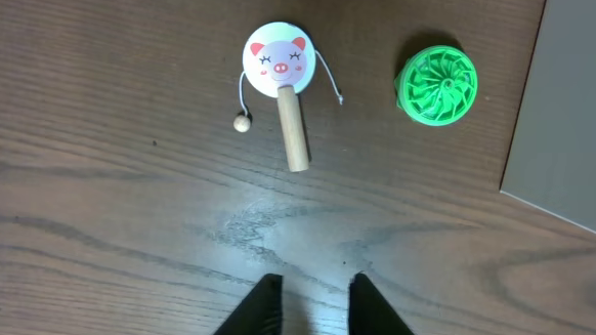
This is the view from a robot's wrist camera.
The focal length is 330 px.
Along the viewing direction, how far away is the spot at pixel [488, 99]? Use cm.
roughly 24.1 cm
Tell me the distance from the camera to the spot at pixel [412, 222]. Use cm.
roughly 25.9 cm
Which is the closer of the two, the spot at pixel [218, 226] or the spot at pixel [283, 36]?
the spot at pixel [283, 36]
Between the spot at pixel [412, 222] and the spot at pixel [488, 99], how far is it? Use cm.
roughly 10.8 cm
Distance from the spot at pixel [37, 308] to the spot at pixel [283, 36]? Use cm.
roughly 29.3 cm
